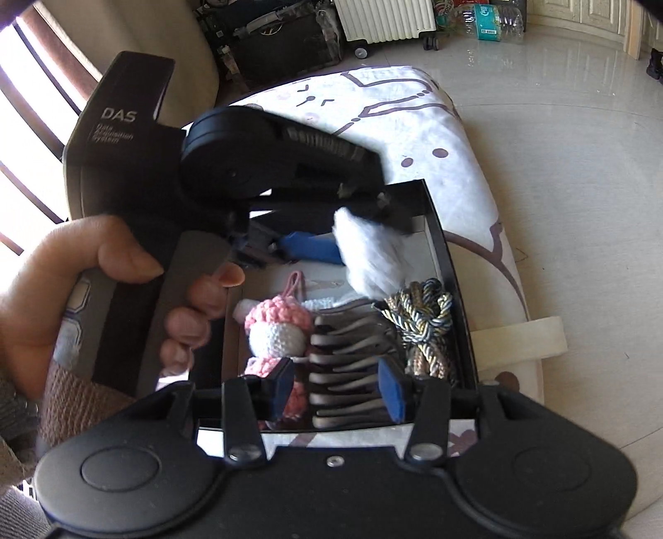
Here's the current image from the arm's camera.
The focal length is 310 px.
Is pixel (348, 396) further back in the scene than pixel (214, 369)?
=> No
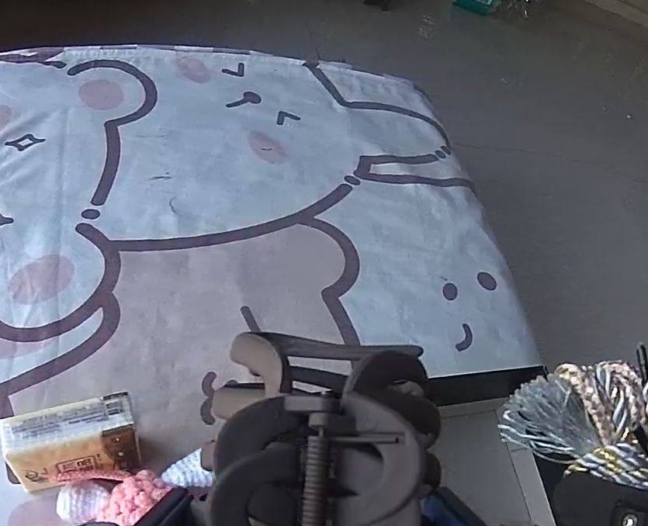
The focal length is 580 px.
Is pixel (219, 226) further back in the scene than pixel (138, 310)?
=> Yes
